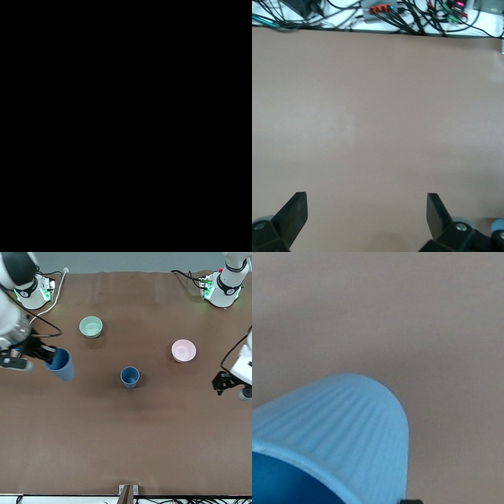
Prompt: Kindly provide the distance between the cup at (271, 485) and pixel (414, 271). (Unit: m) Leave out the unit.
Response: 0.347

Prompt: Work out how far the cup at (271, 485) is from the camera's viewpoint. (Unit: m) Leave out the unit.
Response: 0.205

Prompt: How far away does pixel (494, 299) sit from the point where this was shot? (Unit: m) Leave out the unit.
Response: 0.492

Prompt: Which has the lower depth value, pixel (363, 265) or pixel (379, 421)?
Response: pixel (379, 421)

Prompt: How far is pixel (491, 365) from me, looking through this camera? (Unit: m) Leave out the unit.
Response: 0.507

